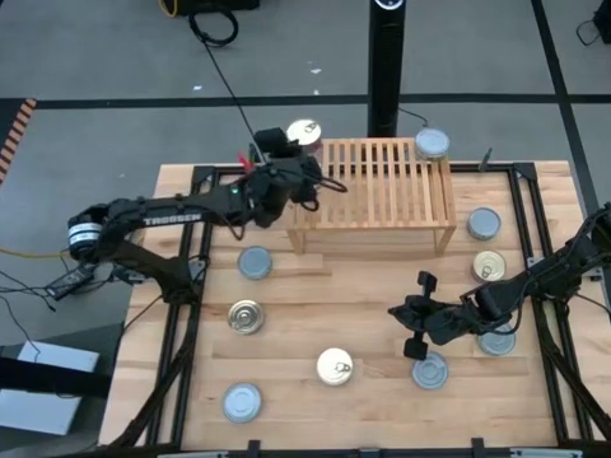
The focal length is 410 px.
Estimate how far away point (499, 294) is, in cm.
74.5
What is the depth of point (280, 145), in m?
0.79
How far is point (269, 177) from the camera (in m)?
0.70
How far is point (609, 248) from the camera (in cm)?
70.6
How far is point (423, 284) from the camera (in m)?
0.86
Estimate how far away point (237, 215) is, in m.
0.73
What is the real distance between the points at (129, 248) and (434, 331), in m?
0.60
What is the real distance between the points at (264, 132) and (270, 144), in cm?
2.6
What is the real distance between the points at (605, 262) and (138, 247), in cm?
86.2
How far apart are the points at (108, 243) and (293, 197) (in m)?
0.36
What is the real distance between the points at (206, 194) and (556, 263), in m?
0.62
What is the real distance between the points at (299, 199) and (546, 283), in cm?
52.2
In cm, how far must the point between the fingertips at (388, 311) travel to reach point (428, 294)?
10.4
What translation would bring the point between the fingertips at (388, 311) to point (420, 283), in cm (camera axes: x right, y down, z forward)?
6.4, -7.1, -5.6
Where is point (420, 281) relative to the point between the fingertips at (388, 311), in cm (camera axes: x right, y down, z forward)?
6.4, -7.4, -5.4
